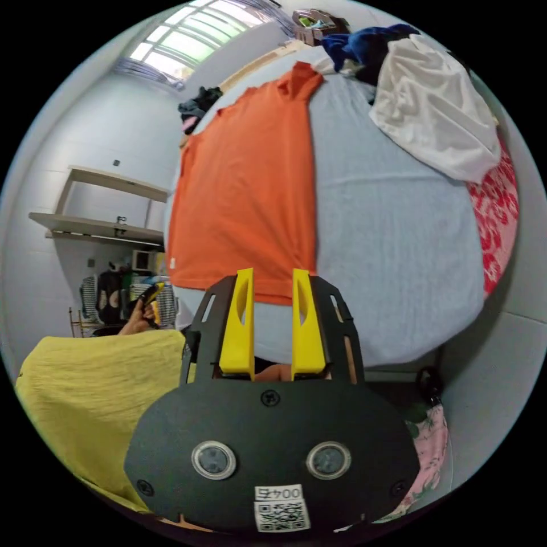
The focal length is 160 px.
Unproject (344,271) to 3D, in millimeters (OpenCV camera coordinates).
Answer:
(129, -12, 281)

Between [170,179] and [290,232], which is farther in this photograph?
[170,179]

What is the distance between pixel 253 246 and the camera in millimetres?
399

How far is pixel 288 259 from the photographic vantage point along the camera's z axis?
341 mm

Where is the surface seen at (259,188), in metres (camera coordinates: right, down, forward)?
(-0.043, -0.245, 0.401)

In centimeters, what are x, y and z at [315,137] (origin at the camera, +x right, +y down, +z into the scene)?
(10.5, -36.5, 31.3)

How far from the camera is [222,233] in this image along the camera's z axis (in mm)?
476

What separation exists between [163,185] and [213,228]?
10.148ft

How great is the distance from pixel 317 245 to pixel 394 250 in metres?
0.147

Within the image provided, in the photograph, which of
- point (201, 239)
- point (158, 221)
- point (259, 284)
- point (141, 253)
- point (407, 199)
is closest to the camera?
point (407, 199)

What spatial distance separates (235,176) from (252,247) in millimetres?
280

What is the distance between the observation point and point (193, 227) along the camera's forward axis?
59.0 centimetres

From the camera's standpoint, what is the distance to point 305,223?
31.9 centimetres

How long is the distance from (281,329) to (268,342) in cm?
5.3

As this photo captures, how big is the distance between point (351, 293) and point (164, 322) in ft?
6.102

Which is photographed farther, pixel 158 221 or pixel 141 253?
pixel 158 221

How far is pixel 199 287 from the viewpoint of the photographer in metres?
0.526

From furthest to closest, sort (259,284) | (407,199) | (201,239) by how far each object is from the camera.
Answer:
(201,239), (259,284), (407,199)

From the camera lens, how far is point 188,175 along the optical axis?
700 millimetres

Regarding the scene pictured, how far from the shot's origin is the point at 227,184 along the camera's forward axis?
485mm

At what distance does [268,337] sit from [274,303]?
0.086 meters

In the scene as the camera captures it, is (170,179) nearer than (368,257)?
No

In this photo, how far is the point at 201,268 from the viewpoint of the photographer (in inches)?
20.75
